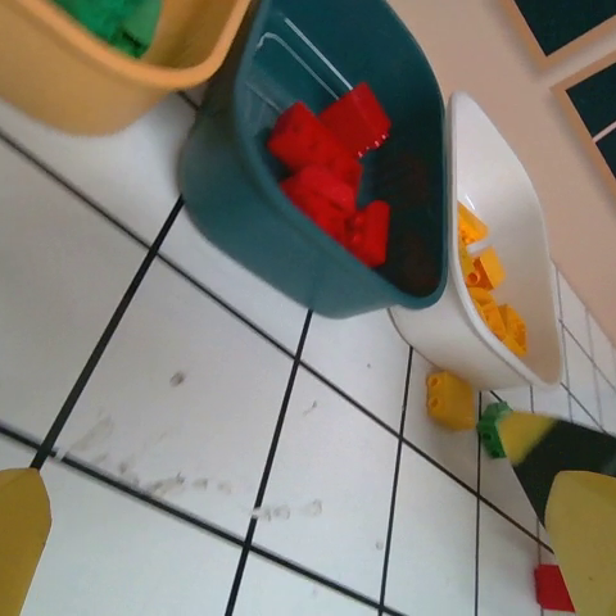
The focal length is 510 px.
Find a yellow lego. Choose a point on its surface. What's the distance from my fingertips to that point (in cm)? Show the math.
Where the fingertips would meet: pixel (297, 495), depth ≈ 9.4 cm
Yellow lego: pixel (451, 397), depth ≈ 36.4 cm
Ahead = object depth - fingertip depth = 36.4 - 9.4 = 27.0 cm
Right of the fingertips ≈ 11.4 cm
Down from the fingertips ≈ 2.8 cm
Total distance = √(ahead² + right² + down²) = √(27.0² + 11.4² + 2.8²) = 29.4 cm
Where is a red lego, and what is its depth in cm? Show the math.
Pixel: (357, 118)
Opposite edges: (340, 97), (375, 147)
Apparent size = √((375 - 340)² + (147 - 97)²) = 61 px
Real size ≈ 4.2 cm
Distance from the camera = focal length × real size / apparent size = 510 × 4.2 / 61 = 35.1 cm
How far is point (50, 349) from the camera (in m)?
0.19
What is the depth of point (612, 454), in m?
0.24
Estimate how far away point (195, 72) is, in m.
0.20
